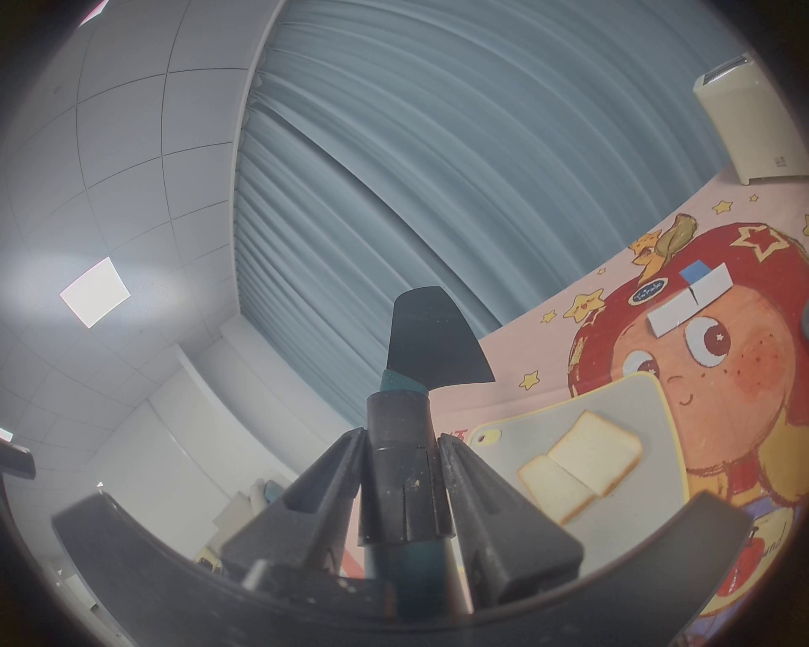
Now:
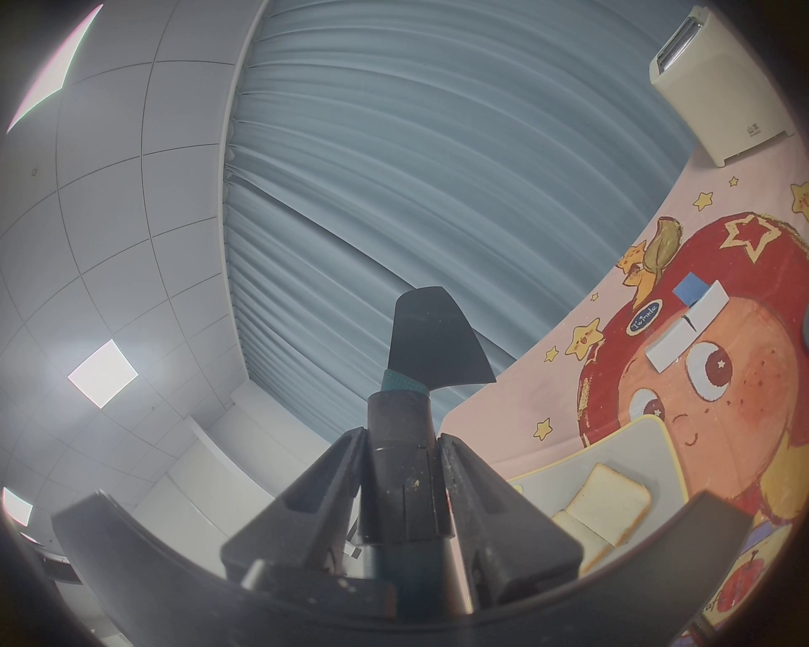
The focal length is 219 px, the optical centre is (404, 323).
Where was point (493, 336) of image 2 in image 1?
[491, 303]
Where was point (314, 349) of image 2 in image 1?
[310, 289]
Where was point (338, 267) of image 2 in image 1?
[349, 207]
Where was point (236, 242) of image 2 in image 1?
[248, 170]
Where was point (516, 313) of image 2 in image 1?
[518, 285]
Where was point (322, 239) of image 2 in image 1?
[338, 175]
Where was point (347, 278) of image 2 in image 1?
[357, 220]
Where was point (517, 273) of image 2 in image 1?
[527, 246]
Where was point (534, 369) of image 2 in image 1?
[529, 328]
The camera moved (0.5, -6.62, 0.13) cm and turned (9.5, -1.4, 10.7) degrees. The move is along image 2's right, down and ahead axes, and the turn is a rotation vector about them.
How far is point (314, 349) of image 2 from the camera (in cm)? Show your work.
Match in image 1: (310, 289)
Lens distortion: small
Without the rotation = (310, 289) rotated by (-9.5, 1.4, -10.7) degrees = (315, 343)
Parallax in y = 343 - 349 = -6 px, too small to triangulate
Estimated depth ~ 169.9 cm
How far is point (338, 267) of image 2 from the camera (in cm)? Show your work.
Match in image 1: (349, 207)
Lens distortion: too large to triangulate
Estimated depth ~ 116.3 cm
